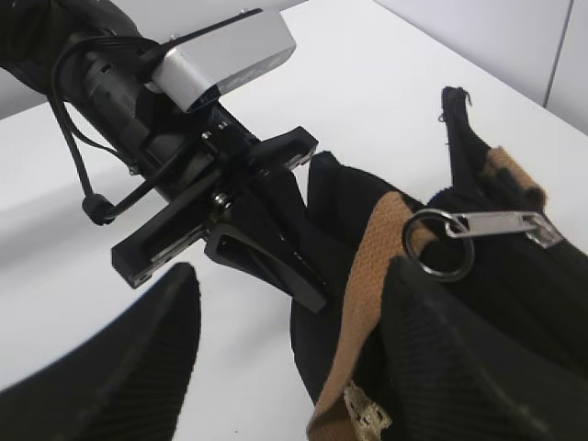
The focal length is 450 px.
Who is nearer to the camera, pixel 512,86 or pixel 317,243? Going with pixel 317,243.
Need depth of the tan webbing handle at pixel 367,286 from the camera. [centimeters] That's 18.2 cm.
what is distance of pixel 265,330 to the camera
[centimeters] It's about 34.6 cm away.
